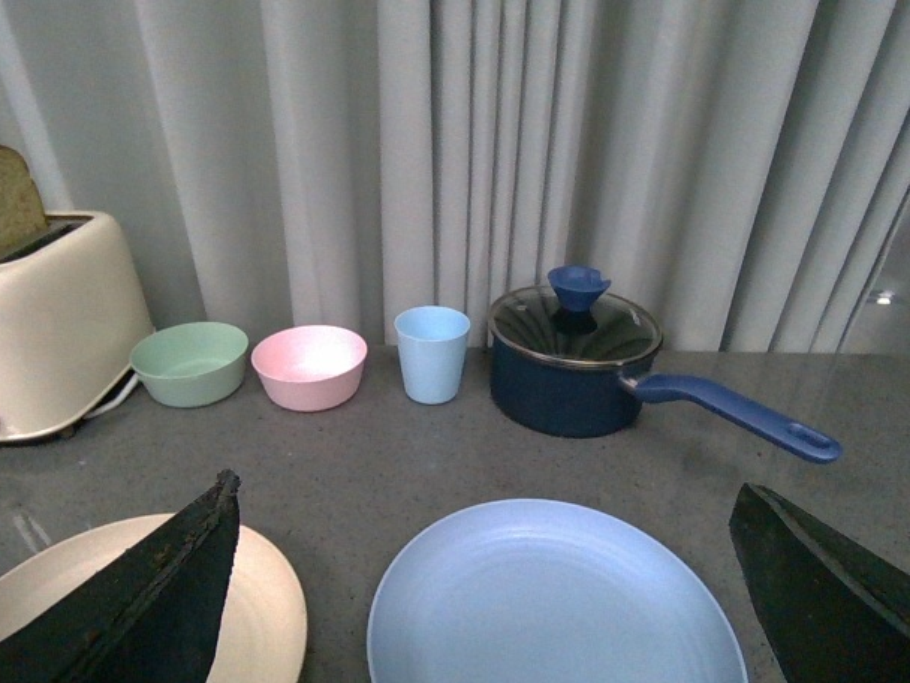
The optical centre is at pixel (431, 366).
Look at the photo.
How far and in which direction is the long handle from the gripper's fingertips? Give it as x, y, z in cm using camera axes x forward, y right, z down.
(31.8, 26.1, 3.3)
